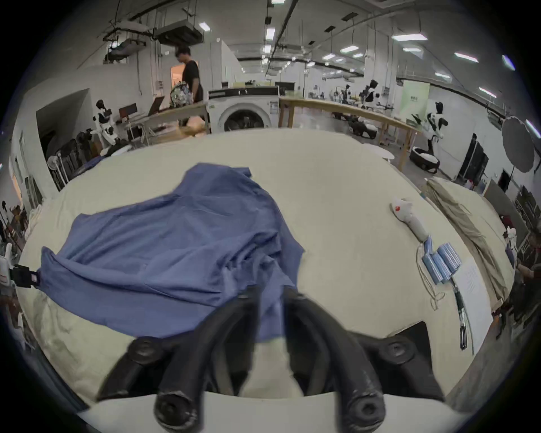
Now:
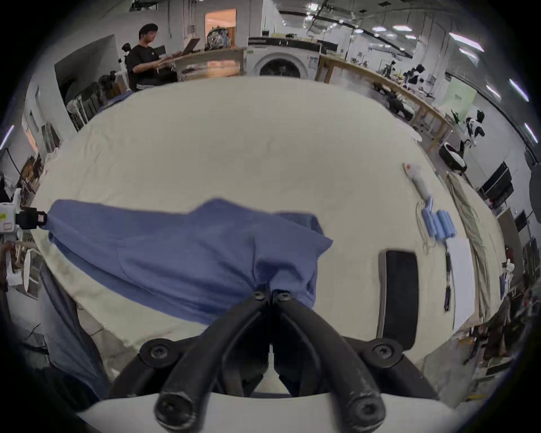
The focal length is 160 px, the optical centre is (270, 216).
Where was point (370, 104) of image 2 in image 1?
[340, 142]
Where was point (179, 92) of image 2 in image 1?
[144, 162]
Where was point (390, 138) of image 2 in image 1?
[369, 177]
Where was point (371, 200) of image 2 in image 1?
[367, 276]
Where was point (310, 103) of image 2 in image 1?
[277, 159]
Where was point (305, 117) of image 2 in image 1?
[274, 180]
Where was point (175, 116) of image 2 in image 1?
[136, 196]
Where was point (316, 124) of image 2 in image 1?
[287, 187]
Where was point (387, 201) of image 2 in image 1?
[385, 268]
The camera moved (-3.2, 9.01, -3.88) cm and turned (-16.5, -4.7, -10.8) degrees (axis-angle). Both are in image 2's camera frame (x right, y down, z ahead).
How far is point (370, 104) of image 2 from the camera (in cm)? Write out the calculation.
Same point in image 1: (340, 142)
Lens distortion: too large to triangulate
Estimated depth ~ 61.5 cm
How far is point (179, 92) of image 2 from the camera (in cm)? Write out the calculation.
Same point in image 1: (144, 162)
Lens distortion: too large to triangulate
Estimated depth ~ 53.1 cm
